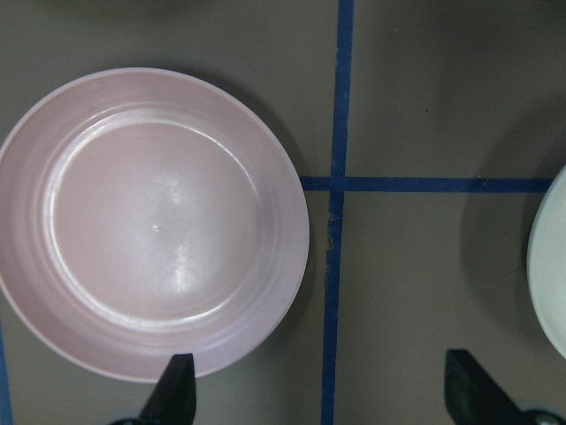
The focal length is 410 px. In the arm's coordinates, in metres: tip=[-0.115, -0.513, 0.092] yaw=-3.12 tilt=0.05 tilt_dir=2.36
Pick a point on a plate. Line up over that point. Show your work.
Plate: pixel (154, 226)
Going straight down, the gripper lands at: (299, 275)
Offset right in the picture: about -0.096 m
Offset up in the picture: about 0.035 m
Picture right, in the arm's axes = (cos(yaw), sin(yaw)) = (cos(-3.12), sin(-3.12)) = (-1.000, -0.022)
Picture up, in the arm's axes = (-sin(yaw), cos(yaw)) = (0.022, -1.000)
Move = offset right * picture right + offset up * picture up = -0.096 * (-1.000, -0.022) + 0.035 * (0.022, -1.000) = (0.097, -0.033) m
New position = tip + move = (-0.115, -0.513) + (0.097, -0.033) = (-0.018, -0.546) m
Length of the move = sqrt(0.097^2 + (-0.033)^2) = 0.102 m
Lined up before moving (within 0.02 m)? 0.102 >= 0.02, so no
